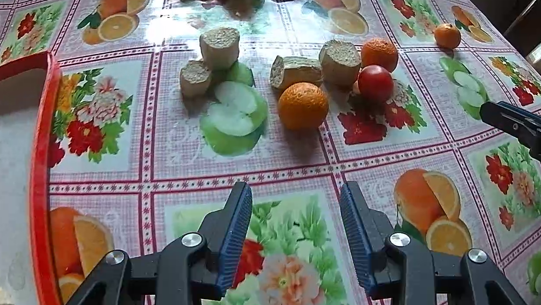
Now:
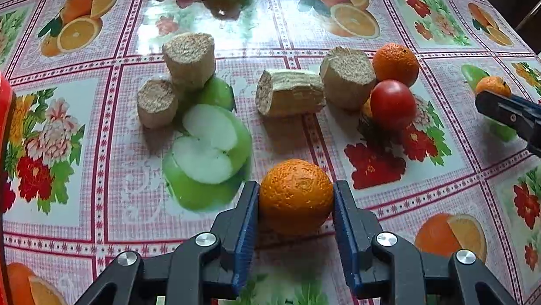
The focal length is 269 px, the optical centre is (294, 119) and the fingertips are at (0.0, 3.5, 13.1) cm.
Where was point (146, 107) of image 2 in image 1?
[188, 79]
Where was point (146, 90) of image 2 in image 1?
[187, 68]
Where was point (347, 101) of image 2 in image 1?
[340, 79]
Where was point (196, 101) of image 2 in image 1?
[224, 78]
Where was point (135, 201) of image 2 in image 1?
[177, 149]
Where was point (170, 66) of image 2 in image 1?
[204, 52]
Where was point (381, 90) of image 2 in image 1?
[366, 72]
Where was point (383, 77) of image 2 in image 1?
[368, 62]
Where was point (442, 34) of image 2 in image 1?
[424, 32]
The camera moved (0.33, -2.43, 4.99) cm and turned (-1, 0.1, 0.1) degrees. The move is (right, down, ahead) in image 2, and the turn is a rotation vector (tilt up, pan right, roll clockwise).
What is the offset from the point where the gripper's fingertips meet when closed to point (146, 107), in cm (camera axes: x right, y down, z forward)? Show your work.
In image 1: (188, 79)
Lens distortion: too large to triangulate
Depth ≈ 12.4 cm
Right of the camera ≈ -7.7 cm
Down from the camera ≈ -0.6 cm
Offset = (right, down, depth) − fingertips = (-7.7, -0.6, 12.4) − (0.0, 3.5, 13.1) = (-7.7, -4.1, -0.7) cm
If I closed now, would that point be between the fingertips? no
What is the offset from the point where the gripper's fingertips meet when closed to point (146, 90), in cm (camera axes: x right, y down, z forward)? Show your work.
In image 1: (187, 68)
Lens distortion: too large to triangulate
Depth ≈ 12.8 cm
Right of the camera ≈ -8.0 cm
Down from the camera ≈ -1.5 cm
Offset = (right, down, depth) − fingertips = (-8.0, -1.5, 12.8) − (0.0, 3.5, 13.1) = (-8.0, -5.0, -0.3) cm
If I closed now, would that point be between the fingertips? no
